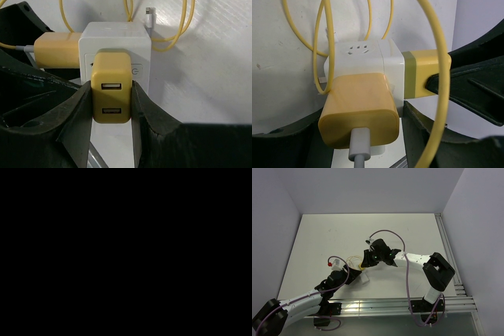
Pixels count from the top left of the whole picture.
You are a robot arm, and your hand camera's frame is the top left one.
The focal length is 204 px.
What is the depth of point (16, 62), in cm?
16.5
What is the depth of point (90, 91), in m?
0.129
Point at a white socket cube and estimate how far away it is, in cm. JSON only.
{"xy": [116, 35], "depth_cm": 16.4}
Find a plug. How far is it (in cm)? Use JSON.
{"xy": [111, 92], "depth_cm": 12.0}
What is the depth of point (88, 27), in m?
0.186
